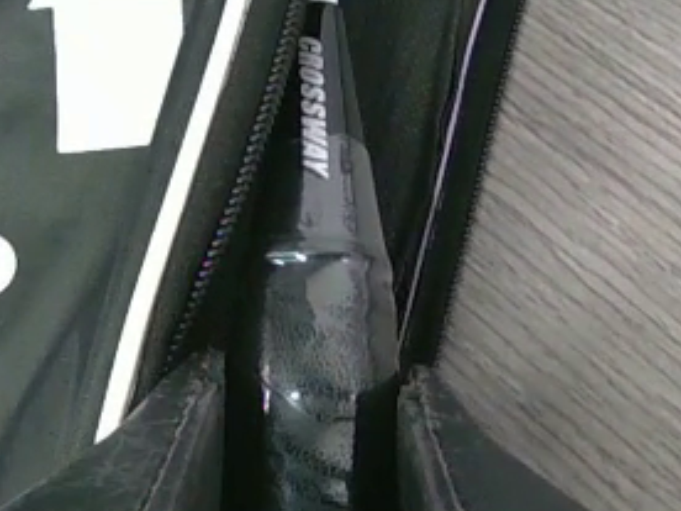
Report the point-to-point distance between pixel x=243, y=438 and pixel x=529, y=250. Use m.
approximately 0.09 meters
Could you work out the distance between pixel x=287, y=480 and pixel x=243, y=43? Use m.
approximately 0.06 meters
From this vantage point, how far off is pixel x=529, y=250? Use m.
approximately 0.20 meters
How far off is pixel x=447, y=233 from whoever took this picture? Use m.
approximately 0.20 meters
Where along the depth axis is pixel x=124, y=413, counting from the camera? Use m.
approximately 0.14 meters
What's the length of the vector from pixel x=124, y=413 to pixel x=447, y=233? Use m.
approximately 0.09 meters
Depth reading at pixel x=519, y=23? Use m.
approximately 0.22 meters
